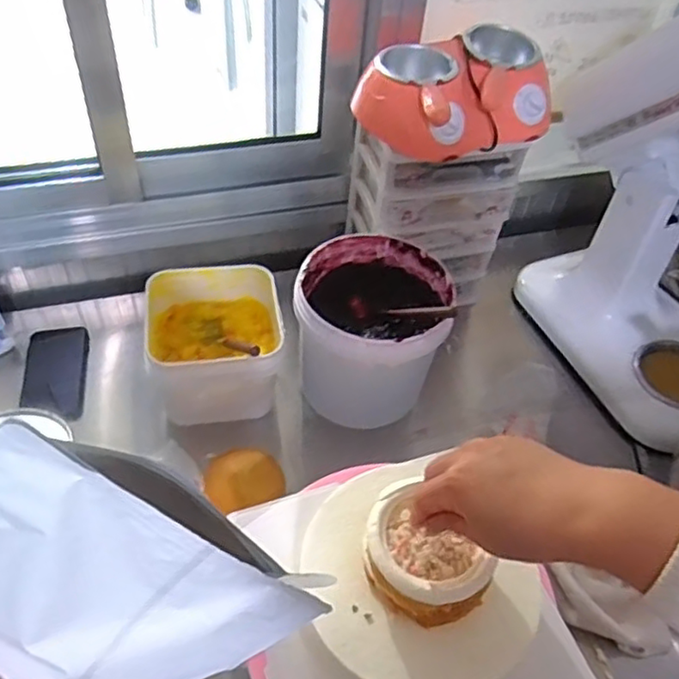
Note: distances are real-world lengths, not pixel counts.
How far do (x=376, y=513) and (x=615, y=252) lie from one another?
2.039ft

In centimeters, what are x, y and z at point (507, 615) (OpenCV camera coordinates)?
(13.4, 22.0, 51.5)

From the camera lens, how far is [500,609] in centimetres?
51.8

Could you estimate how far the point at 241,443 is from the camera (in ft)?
3.19

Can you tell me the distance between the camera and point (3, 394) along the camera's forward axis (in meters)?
0.85

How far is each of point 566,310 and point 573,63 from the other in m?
0.37

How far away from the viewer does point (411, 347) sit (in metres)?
0.76

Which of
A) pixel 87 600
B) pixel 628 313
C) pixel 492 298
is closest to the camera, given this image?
pixel 87 600

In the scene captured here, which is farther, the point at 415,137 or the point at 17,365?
the point at 17,365

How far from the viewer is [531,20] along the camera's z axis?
0.93 meters

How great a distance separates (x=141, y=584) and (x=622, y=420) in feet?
2.46

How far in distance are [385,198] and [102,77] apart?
1.224ft

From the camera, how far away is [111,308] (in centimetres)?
103.4

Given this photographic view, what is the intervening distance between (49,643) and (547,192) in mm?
1039

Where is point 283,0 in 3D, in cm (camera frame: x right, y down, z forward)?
(-17.2, -103.4, 197.7)

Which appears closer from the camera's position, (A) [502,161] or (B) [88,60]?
(B) [88,60]

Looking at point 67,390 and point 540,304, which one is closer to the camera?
point 67,390

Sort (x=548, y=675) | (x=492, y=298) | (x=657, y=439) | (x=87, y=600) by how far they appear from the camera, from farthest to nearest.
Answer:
1. (x=492, y=298)
2. (x=657, y=439)
3. (x=548, y=675)
4. (x=87, y=600)

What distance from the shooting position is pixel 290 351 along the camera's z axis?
93.9 cm

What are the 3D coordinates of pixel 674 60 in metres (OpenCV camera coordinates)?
(0.438, -0.365, 0.848)

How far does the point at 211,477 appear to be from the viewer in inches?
30.64

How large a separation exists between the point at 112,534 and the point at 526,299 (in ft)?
2.79

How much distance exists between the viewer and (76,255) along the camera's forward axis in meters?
0.99
